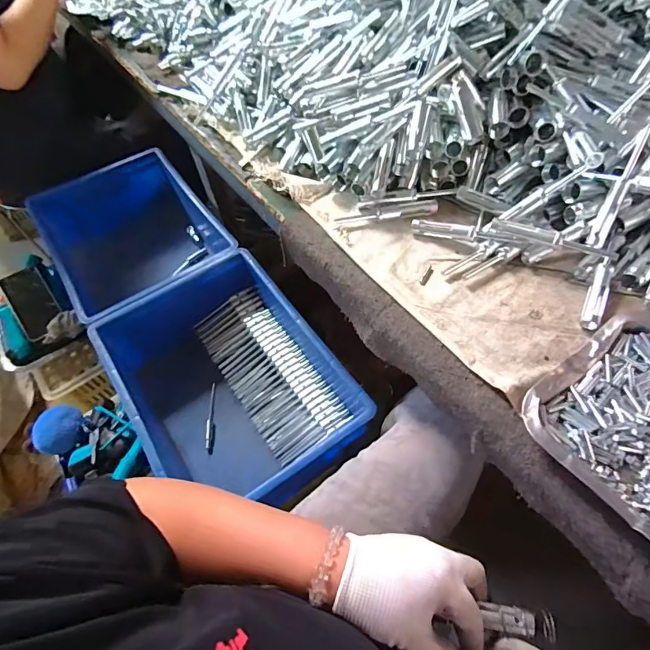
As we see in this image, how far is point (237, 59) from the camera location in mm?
682

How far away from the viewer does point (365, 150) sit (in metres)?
0.519

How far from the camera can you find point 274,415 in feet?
2.262

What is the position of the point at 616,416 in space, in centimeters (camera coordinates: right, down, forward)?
(25.7, 8.1, 36.3)

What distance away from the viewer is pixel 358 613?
297 mm

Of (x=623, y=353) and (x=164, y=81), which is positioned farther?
(x=164, y=81)

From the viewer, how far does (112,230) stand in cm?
93.7

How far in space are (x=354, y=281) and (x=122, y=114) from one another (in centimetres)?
125.4

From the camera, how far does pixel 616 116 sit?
19.11 inches

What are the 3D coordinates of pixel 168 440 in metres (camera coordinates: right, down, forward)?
(-0.257, 0.192, 0.695)

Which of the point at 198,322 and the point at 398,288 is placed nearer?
the point at 398,288

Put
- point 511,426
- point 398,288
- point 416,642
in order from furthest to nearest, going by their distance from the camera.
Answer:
point 398,288 > point 511,426 > point 416,642

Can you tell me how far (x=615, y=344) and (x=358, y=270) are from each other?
0.271 meters

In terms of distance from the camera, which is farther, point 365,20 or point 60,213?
point 60,213

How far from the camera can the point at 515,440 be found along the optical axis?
1.223 feet

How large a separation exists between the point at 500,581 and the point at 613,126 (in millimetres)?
787

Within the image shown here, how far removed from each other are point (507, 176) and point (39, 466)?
1.062m

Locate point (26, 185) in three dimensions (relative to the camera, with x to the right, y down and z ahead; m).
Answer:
(-0.743, -0.347, 1.092)

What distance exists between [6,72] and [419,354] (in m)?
0.932

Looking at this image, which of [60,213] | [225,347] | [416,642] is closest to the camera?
[416,642]

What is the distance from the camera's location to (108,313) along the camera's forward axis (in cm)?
70.4

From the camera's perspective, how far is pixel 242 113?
26.40 inches

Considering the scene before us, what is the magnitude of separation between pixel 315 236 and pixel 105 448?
1.504ft
